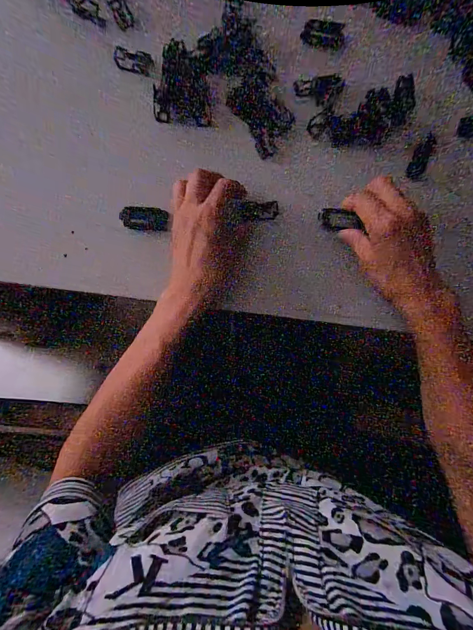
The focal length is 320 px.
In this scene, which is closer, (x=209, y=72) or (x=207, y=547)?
(x=207, y=547)

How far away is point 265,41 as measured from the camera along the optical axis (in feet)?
1.237

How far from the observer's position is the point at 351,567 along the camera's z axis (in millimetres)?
213

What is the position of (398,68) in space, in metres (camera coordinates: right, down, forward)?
(0.183, -0.279, 0.365)

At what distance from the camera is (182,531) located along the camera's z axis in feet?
0.735

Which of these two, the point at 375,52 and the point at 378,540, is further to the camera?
the point at 375,52

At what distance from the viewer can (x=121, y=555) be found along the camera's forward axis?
8.45 inches

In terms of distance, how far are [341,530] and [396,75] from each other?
459 mm

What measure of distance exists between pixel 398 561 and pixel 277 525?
81mm

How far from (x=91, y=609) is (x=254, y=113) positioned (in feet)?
1.488

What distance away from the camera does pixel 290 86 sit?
0.371 m

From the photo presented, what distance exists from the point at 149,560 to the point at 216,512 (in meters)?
0.053

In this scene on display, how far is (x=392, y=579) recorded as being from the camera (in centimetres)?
20.4

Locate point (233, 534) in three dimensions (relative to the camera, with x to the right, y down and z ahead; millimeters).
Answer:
(-2, 153, 224)

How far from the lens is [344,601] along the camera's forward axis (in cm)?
19.3

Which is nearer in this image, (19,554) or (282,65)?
(19,554)

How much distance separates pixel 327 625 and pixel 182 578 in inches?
3.38

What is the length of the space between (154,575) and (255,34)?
0.524 meters

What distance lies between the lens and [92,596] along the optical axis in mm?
188

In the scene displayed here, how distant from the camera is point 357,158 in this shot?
0.356 meters

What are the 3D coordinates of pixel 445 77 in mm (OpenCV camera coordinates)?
(224, -255, 346)
